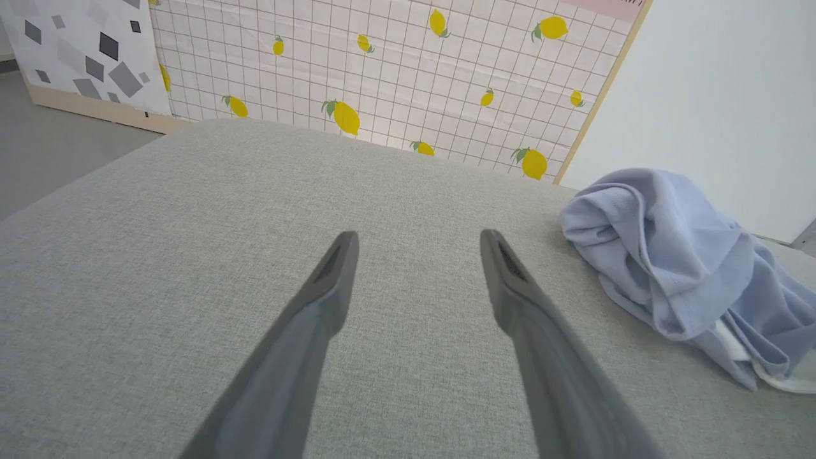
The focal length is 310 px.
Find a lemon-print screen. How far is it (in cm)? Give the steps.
Pixel: (382, 64)
Edges: (172, 91), (607, 91)
Span in pixels = 607 - 172 = 435 px
Real span ~ 127.9 cm
Distance = focal length * real span / span in pixels = 310 * 127.9 / 435 = 91.1 cm
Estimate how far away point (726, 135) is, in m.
1.003
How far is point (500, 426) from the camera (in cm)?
16.8
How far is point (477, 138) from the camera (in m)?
0.929
